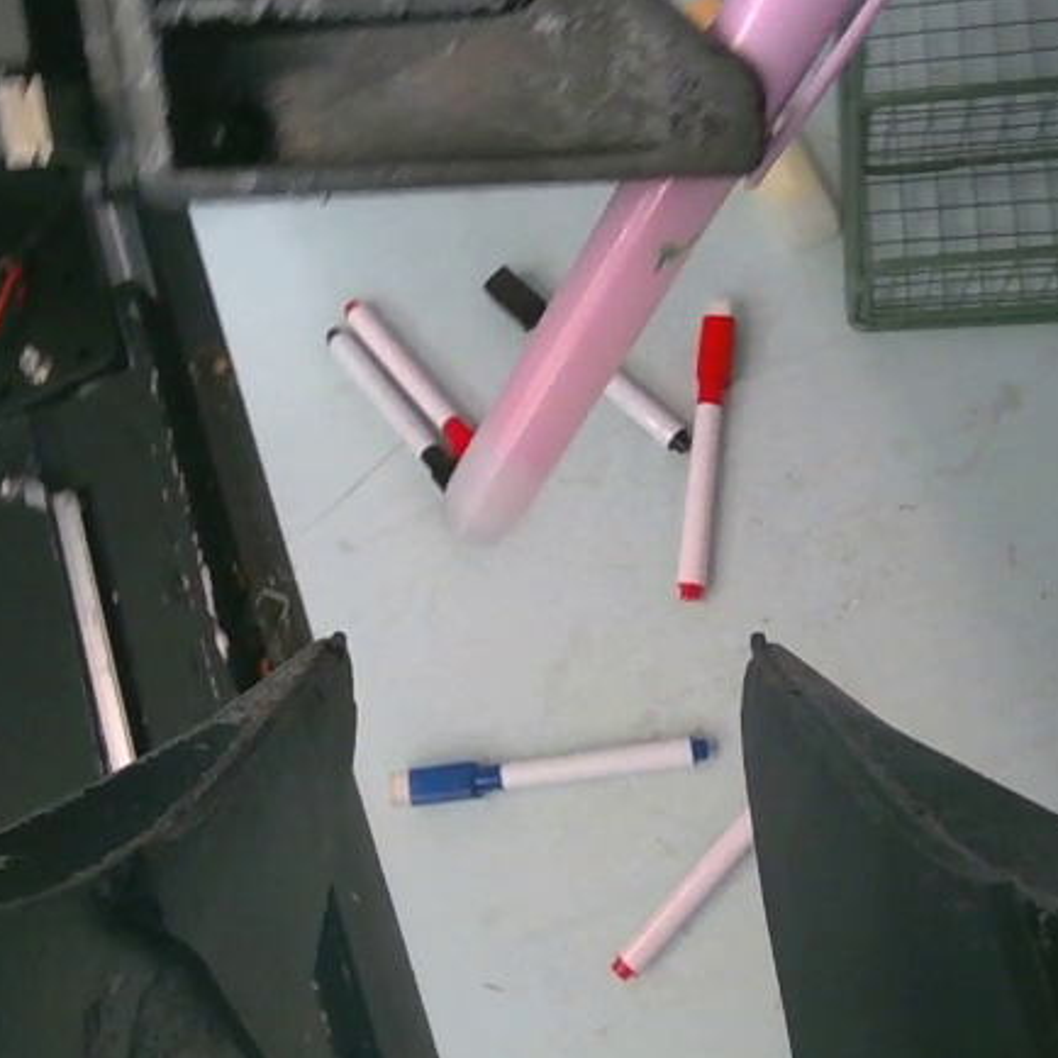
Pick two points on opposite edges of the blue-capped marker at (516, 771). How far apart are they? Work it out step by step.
Real size ≈ 11.2 cm
Edge pixels: (394, 790), (712, 743)
Apparent size = √((712 − 394)² + (790 − 743)²) = 321 px
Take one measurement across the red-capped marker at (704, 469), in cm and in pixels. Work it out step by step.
Real size ≈ 11.0 cm
Edge pixels: (692, 601), (720, 303)
Apparent size = √((720 − 692)² + (601 − 303)²) = 299 px
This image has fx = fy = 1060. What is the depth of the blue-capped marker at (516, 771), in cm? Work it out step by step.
Depth = focal length × real size / apparent size = 1060 × 11.2 / 321 = 37.0 cm
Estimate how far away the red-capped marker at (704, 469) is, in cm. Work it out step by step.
Depth = focal length × real size / apparent size = 1060 × 11.0 / 299 = 39.0 cm
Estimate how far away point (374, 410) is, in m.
0.422
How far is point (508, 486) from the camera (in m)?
0.175
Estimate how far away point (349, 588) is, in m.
0.405
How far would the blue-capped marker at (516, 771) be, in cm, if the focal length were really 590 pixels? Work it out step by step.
Depth = focal length × real size / apparent size = 590 × 11.2 / 321 = 20.6 cm
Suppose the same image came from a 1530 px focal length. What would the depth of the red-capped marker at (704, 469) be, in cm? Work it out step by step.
Depth = focal length × real size / apparent size = 1530 × 11.0 / 299 = 56.3 cm
